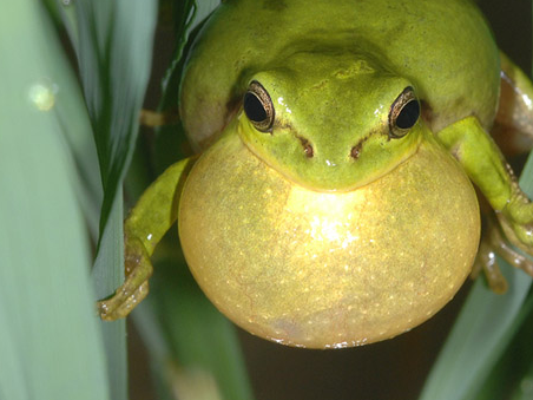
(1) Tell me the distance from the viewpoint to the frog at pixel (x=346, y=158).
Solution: 7.6 cm
